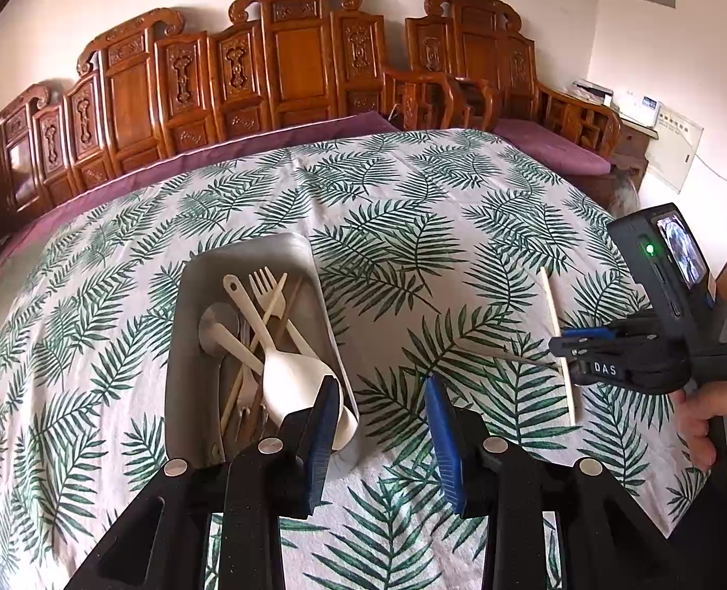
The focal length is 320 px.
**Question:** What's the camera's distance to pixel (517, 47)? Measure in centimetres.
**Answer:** 109.5

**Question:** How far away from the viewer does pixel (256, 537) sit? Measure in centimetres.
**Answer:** 4.8

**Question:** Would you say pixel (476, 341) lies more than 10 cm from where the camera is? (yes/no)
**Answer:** Yes.

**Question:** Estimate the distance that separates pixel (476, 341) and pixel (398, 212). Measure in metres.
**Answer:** 0.216

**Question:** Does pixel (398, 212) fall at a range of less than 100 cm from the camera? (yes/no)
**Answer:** Yes.

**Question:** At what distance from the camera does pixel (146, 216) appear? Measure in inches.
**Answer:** 17.8

